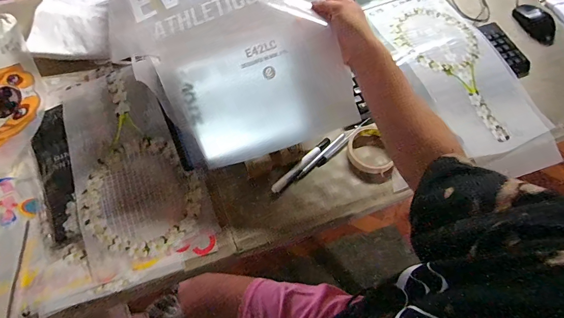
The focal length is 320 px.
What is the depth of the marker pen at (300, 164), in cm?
55.9
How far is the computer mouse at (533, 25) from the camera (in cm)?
74.4
